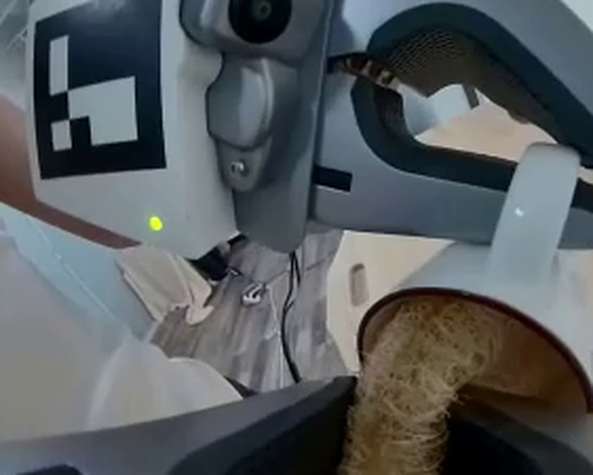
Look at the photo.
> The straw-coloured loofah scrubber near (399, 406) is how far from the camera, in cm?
about 7.1 centimeters
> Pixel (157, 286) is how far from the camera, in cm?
about 333.5 centimeters
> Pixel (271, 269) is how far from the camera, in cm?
about 279.1 centimeters
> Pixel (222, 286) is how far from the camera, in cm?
about 315.2 centimeters
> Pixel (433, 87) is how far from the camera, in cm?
about 10.9 centimeters
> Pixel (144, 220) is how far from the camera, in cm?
about 11.3 centimeters
